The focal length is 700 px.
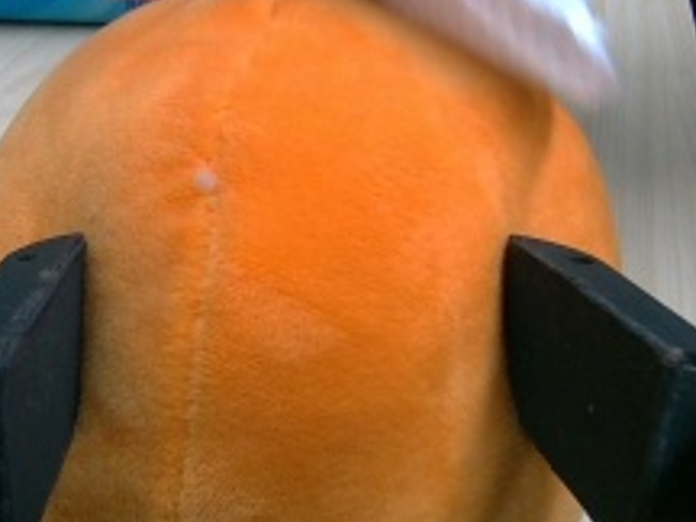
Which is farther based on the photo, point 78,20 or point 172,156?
point 78,20

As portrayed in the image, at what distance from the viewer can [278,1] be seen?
0.095 m

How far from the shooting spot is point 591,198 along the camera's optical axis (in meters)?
0.110

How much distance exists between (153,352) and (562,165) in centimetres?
6.5

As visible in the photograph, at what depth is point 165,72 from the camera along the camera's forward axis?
0.089 m

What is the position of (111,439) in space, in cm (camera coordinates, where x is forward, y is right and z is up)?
(8.0, -2.8, -2.1)

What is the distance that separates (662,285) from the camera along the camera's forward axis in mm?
229

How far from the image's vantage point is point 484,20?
10.0 cm

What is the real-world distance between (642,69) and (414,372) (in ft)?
0.922

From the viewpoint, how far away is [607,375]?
0.259 ft

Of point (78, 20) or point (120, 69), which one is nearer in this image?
point (120, 69)

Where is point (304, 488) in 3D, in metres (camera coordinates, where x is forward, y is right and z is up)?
(0.080, -0.005, -0.026)

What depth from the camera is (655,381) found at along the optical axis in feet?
0.239

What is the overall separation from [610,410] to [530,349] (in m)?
0.014

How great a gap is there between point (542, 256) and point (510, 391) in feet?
0.059

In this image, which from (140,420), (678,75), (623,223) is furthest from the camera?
(678,75)

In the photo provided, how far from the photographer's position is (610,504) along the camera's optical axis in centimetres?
7.9

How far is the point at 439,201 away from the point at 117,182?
0.041 m

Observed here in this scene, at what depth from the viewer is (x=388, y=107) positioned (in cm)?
9.1

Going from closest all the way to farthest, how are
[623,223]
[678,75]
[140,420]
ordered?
[140,420]
[623,223]
[678,75]

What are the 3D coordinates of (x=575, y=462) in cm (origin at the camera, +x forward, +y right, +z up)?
(8.5, 2.5, -2.3)

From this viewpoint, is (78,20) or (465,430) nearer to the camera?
(465,430)

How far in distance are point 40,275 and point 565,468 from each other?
0.064 metres
